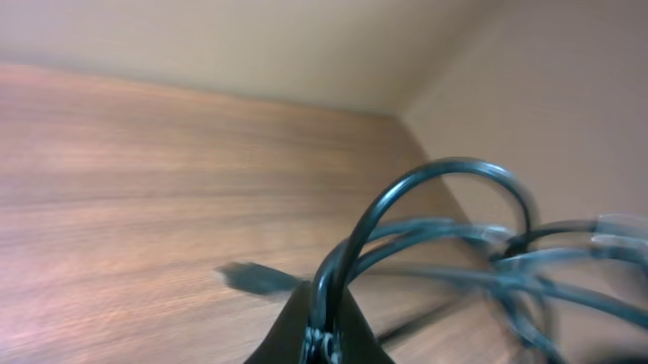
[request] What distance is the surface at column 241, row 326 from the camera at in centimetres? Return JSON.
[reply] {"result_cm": 40.1}
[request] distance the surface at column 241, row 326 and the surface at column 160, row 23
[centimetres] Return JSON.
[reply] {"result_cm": 45.4}
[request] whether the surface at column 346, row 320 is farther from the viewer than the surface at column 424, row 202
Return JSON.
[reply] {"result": false}
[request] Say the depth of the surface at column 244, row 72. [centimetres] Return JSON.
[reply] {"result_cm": 63.0}
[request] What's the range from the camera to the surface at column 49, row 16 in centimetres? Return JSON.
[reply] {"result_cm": 43.2}
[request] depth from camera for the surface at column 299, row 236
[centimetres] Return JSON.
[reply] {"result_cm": 53.0}
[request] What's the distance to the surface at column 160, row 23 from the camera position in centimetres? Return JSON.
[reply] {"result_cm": 49.5}
